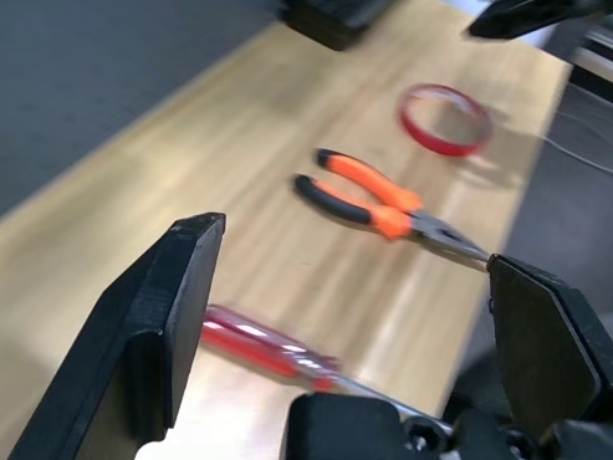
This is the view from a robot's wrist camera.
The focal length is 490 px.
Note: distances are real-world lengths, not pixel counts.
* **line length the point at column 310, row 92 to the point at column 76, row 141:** 20.1 cm
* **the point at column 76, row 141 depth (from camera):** 33.1 cm
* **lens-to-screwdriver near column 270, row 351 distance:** 28.2 cm
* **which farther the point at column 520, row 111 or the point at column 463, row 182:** the point at column 520, row 111
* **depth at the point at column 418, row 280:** 33.6 cm
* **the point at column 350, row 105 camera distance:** 44.1 cm
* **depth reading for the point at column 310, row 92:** 44.1 cm
